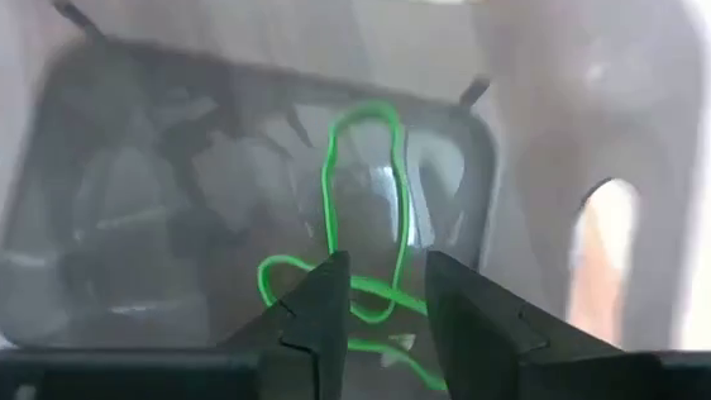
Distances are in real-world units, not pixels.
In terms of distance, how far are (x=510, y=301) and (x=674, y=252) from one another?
0.119m

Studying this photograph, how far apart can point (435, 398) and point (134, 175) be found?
137mm

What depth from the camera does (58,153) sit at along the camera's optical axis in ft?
0.501

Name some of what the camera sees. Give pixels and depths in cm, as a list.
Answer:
- bin floor [134,219]: 15.1 cm

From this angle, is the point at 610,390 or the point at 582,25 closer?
the point at 610,390

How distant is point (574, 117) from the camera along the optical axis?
0.157m

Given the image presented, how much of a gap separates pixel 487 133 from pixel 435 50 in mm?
38

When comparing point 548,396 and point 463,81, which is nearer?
point 548,396

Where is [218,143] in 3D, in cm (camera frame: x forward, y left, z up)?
(15.3, 5.1, 2.1)

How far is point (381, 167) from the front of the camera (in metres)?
0.153

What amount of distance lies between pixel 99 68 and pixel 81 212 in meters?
0.055

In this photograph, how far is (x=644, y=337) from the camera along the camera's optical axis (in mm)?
152

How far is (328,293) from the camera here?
3.12 inches

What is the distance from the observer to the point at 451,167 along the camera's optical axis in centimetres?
15.3

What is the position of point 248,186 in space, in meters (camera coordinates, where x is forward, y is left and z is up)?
(0.152, 0.040, 0.005)

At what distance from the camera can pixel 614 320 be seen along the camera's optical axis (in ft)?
0.498

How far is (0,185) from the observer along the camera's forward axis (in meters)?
0.153
